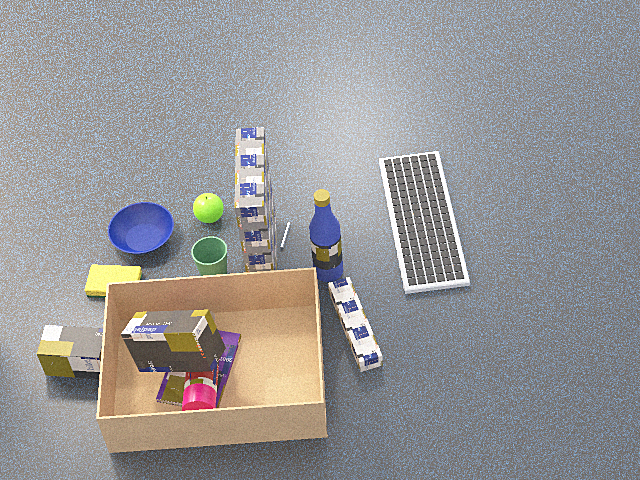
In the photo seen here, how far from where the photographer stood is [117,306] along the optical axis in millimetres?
2425

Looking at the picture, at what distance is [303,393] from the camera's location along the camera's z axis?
2327 mm

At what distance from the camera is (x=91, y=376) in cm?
237.4

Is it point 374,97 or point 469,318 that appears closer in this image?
point 469,318

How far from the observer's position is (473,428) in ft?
7.421

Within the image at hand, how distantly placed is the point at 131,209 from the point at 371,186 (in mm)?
508

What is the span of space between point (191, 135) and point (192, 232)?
281mm

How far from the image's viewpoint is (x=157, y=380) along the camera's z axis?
7.761 feet

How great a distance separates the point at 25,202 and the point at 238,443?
2.546 feet

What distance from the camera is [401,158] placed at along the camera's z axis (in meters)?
2.666

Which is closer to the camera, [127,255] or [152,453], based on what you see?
[152,453]

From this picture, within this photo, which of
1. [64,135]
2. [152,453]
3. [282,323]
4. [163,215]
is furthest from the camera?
[64,135]

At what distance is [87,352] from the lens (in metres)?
2.328

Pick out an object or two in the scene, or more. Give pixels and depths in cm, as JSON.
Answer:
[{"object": "cup", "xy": [210, 256], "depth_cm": 250.4}, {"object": "box", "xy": [71, 351], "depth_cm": 233.2}]

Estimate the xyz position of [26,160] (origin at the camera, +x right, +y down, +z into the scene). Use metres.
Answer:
(-0.650, -0.176, 2.753)

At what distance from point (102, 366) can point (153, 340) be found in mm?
104

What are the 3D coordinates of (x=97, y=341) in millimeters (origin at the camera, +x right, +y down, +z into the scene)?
(-419, 191, 2342)

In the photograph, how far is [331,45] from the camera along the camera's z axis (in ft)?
9.602
